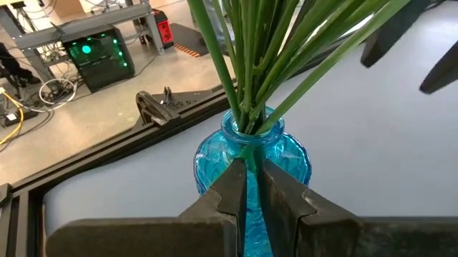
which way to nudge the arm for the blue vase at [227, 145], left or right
left
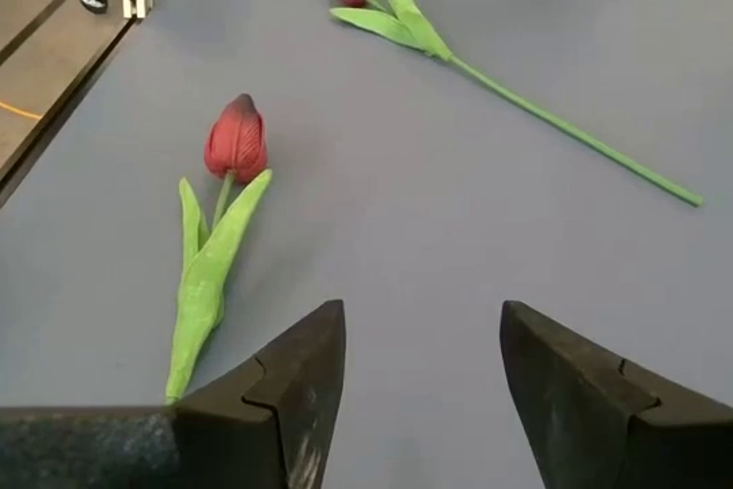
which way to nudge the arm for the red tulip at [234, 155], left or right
left
